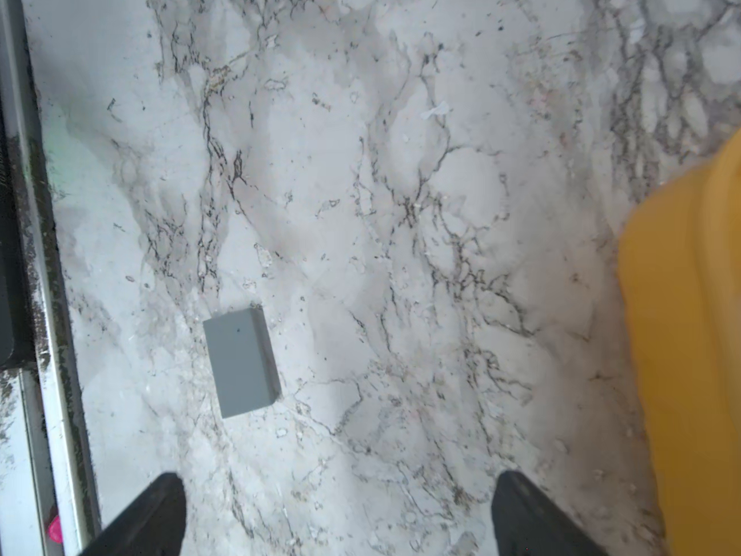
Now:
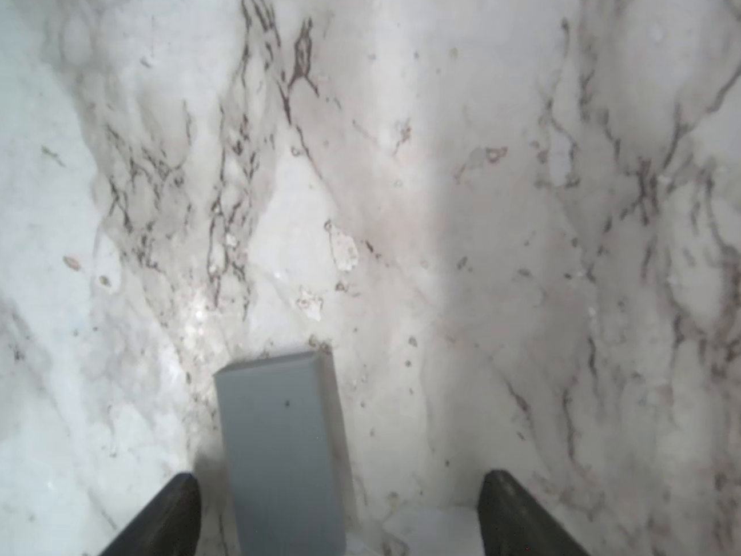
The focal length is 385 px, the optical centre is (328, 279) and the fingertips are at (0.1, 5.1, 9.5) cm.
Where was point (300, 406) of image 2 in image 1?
[244, 331]
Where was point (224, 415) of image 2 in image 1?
[209, 346]
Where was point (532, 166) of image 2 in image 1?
[352, 206]
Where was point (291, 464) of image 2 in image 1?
[242, 361]
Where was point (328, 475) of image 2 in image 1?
[261, 367]
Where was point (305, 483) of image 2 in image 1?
[248, 371]
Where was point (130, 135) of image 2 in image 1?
[156, 213]
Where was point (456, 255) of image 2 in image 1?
[320, 253]
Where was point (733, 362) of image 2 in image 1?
[464, 291]
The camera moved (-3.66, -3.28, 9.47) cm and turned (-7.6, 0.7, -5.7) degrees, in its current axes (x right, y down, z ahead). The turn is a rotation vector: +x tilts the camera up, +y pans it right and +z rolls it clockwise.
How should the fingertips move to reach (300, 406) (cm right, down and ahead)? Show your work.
Match in image 1: (244, 331)
Lens distortion: small
With the camera's turn undone = (244, 331) rotated by (7.6, -0.7, 5.7) degrees = (238, 271)
Shift in y = 271 − 406 = -135 px
Pixels from centre = 271 − 279 = -8 px
Depth = (focal length × move down − pixels from centre × move ahead) ÷ shift = (385 × (-3.28) − (-8) × 9.47) ÷ (-135) = (-1262.8 − (-75.76)) ÷ (-135) = -1187.04 ÷ (-135) = 8.8 cm
Right of the camera ≈ -0.6 cm
Down from the camera ≈ 2.7 cm
From the fingertips = (right, down, depth) − fingertips = (-0.6, 2.7, 8.8) − (0.1, 5.1, 9.5) = (-0.7, -2.4, -0.7) cm
Between the fingers? no
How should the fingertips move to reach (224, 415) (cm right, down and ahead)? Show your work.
Match in image 1: (209, 346)
Lens distortion: small
With the camera's turn undone = (209, 346) rotated by (7.6, -0.7, 5.7) degrees = (202, 282)
Shift in y = 282 − 415 = -133 px
Pixels from centre = 282 − 279 = 3 px
Depth = (focal length × move down − pixels from centre × move ahead) ÷ shift = (385 × (-3.28) − 3 × 9.47) ÷ (-133) = (-1262.8 − 28.41) ÷ (-133) = -1291.21 ÷ (-133) = 9.7 cm
Right of the camera ≈ -2.6 cm
Down from the camera ≈ 3.2 cm
From the fingertips = (right, down, depth) − fingertips = (-2.6, 3.2, 9.7) − (0.1, 5.1, 9.5) = (-2.7, -1.9, 0.2) cm
Between the fingers? maybe
